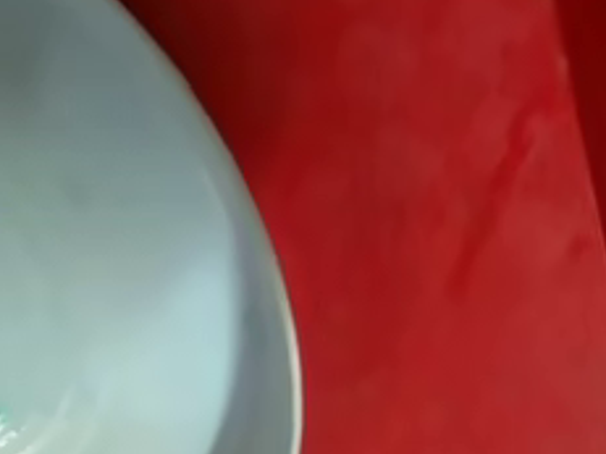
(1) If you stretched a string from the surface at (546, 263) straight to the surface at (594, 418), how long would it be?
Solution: 0.033 m
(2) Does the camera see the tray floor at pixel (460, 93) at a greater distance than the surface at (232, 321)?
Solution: No
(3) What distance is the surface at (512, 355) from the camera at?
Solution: 0.157 m
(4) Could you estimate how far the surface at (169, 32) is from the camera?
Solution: 0.146 m
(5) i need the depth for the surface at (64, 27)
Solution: 0.144 m
